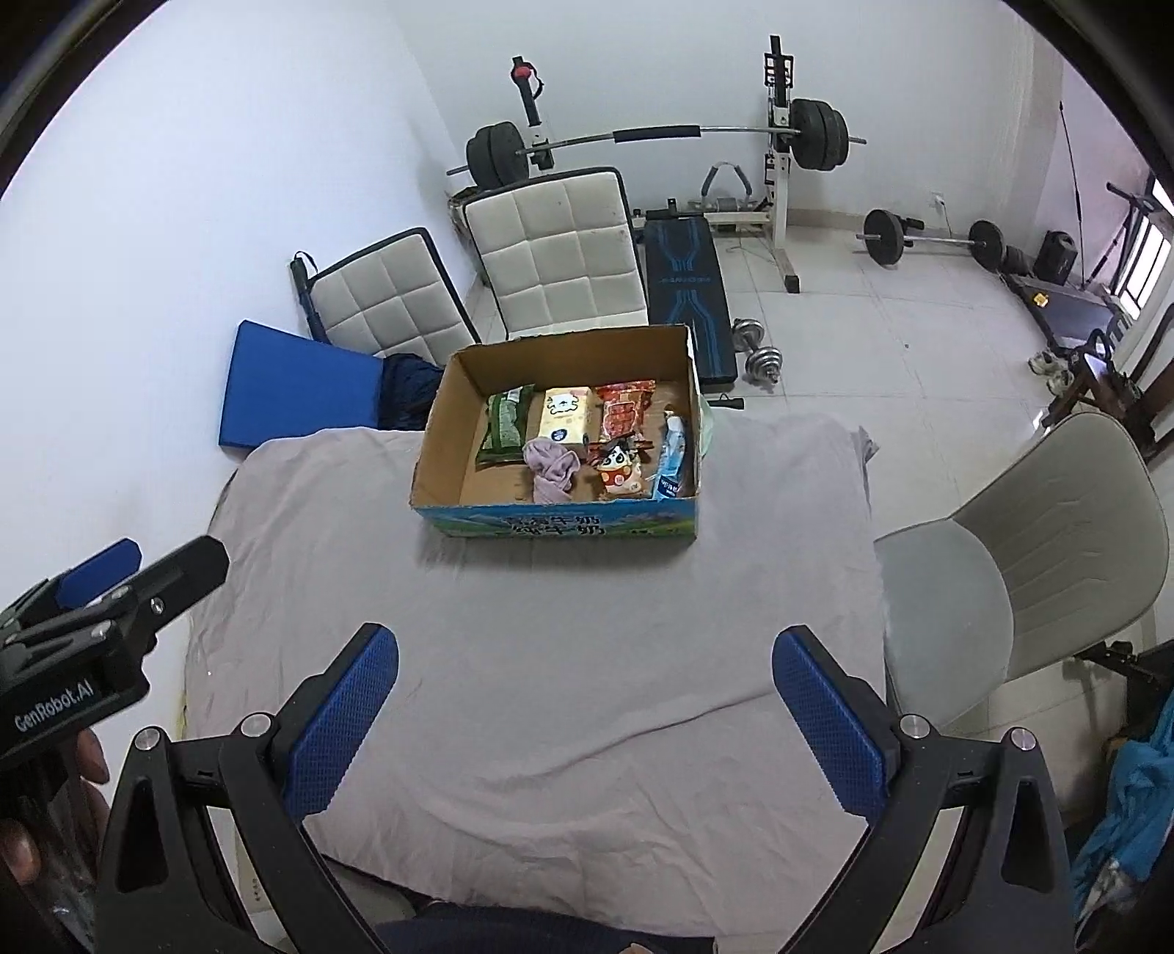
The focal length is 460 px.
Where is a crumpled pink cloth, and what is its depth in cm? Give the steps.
Location: (552, 470)
Edges: (533, 473), (580, 463)
Apparent size = √((580 - 533)² + (473 - 463)²) = 48 px
Real size ≈ 5.9 cm
Distance = focal length · real size / apparent size = 460 · 5.9 / 48 = 56.5 cm
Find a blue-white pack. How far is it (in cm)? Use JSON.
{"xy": [673, 459], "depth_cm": 52.5}
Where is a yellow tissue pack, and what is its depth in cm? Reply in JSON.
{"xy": [566, 415], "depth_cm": 57.7}
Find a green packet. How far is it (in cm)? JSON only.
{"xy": [505, 426], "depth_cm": 59.2}
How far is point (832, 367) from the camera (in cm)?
138.4
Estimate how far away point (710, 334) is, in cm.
139.8
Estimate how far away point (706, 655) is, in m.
0.452
